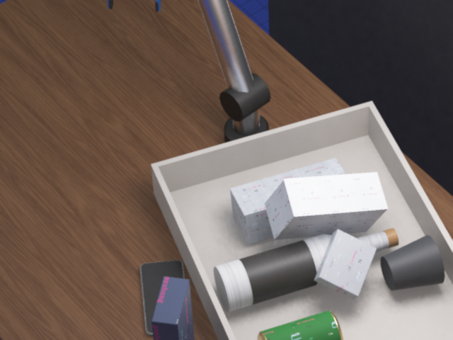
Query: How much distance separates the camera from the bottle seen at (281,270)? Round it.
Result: 2.9 m
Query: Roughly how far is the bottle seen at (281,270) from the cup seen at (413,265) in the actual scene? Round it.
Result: 0.2 m
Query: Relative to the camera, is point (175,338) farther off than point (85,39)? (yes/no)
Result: No
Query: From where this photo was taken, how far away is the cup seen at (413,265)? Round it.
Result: 2.9 m
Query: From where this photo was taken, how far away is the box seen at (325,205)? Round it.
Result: 2.9 m
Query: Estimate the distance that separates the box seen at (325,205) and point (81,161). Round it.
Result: 0.5 m
